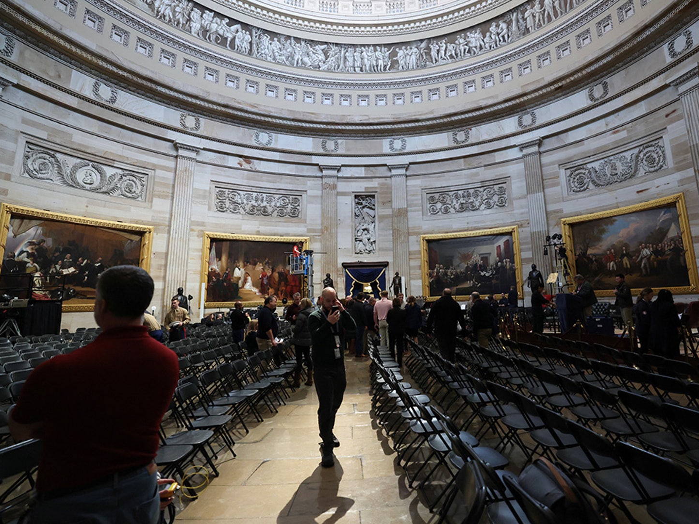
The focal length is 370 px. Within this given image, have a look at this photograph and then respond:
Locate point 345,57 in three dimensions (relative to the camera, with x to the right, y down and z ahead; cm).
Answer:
(-5, -1140, 2092)

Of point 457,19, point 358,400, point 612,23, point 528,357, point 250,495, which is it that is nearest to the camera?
point 250,495

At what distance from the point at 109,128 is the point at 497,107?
1656 cm

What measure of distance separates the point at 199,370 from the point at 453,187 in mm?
14408

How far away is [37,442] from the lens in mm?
2549

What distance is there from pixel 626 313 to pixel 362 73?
18.3 metres

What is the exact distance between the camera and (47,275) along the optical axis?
1385 cm

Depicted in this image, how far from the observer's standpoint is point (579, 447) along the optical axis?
8.82ft

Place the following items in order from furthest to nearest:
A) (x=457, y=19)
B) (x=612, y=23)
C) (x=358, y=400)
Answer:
1. (x=457, y=19)
2. (x=612, y=23)
3. (x=358, y=400)

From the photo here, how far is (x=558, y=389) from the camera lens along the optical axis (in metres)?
4.43

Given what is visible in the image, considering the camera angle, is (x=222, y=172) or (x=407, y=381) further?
(x=222, y=172)

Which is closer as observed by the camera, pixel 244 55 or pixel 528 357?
pixel 528 357

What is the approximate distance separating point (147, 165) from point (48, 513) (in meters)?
17.8

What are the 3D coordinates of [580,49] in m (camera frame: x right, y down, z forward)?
(10.02, -9.17, 14.91)

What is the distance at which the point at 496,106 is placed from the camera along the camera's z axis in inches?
667

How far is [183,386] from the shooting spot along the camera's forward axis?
4.20m

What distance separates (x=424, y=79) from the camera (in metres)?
19.6

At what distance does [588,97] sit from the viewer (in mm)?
14367

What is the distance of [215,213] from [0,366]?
13.0 m

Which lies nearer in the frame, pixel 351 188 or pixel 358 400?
pixel 358 400

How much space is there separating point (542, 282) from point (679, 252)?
15.1 ft

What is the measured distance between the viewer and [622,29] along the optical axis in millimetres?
13383

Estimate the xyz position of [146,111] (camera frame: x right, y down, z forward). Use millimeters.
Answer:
(-8434, -6372, 17016)
